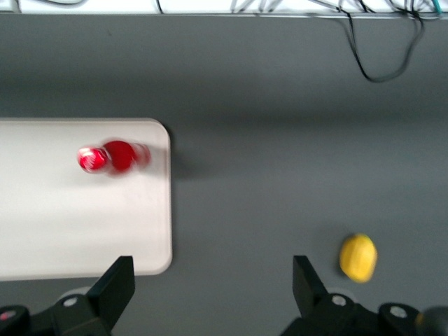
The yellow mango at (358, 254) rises 50 mm from the tabletop.
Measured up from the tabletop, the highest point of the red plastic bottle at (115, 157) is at 173 mm.
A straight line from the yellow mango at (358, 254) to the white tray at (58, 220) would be 517 mm long.
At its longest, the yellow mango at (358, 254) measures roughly 84 mm.
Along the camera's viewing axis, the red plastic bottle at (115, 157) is 321 mm out.
